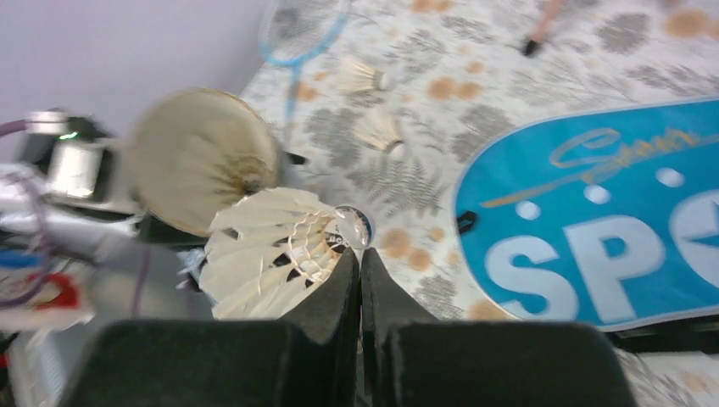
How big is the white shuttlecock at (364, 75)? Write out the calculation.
Real span ≈ 7.8 cm
Opposite edges: (339, 75), (389, 75)
Span in the image = 389 - 339 = 50 px
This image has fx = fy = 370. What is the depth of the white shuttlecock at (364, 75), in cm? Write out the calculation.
Distance = focal length · real span / span in the image = 370 · 7.8 / 50 = 57.7 cm
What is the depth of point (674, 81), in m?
0.41
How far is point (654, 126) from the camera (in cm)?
38.4
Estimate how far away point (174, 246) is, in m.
0.30
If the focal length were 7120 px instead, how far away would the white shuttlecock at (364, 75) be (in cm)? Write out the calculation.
Distance = focal length · real span / span in the image = 7120 · 7.8 / 50 = 1110.7 cm
